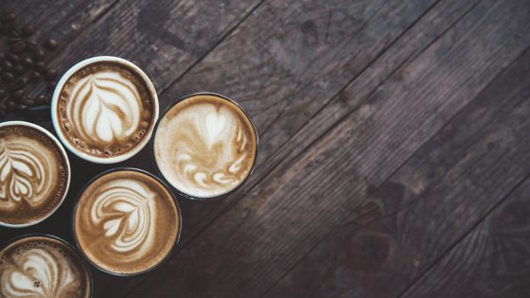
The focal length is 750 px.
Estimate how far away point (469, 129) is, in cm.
68.7
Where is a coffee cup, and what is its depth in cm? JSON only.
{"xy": [126, 221], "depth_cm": 60.7}
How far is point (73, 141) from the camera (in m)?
0.601
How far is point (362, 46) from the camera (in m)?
0.674
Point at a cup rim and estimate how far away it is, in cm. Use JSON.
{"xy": [133, 273], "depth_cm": 60.4}
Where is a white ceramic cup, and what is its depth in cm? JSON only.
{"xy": [83, 153], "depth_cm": 59.5}
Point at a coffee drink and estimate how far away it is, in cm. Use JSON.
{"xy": [104, 109], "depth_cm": 60.2}
